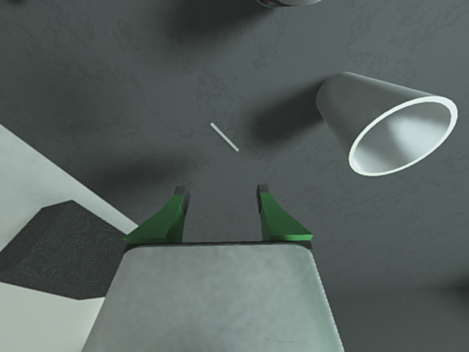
The gripper's remaining advance to be level with the cup located at [392, 134] is 1.6 inches.
The approach-axis offset between the TCP and the driver bit located at [223, 136] is 4.1 inches.
Depth-wise, along the approach, the surface at [401, 195] lies in front of the fingers by 4.5 inches.
Seen from the camera, the surface at [338, 218] lies at a depth of 14.9 inches.
Measured at the fingertips, my distance to the surface at [63, 34] is 7.9 inches.
